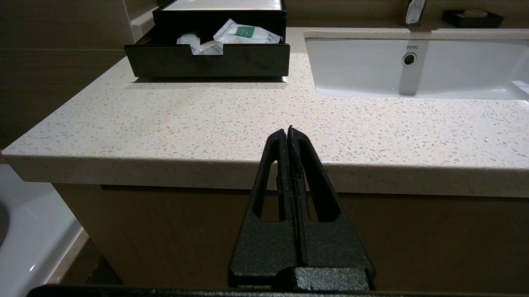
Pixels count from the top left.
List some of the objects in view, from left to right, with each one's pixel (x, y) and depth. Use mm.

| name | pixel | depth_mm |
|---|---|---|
| white bathtub | [37, 228] | 445 |
| black drawer box | [157, 54] | 349 |
| white plastic packet | [212, 47] | 380 |
| white plastic packet | [231, 32] | 405 |
| white sink | [422, 68] | 625 |
| black soap dish | [454, 17] | 609 |
| soap bar | [473, 12] | 616 |

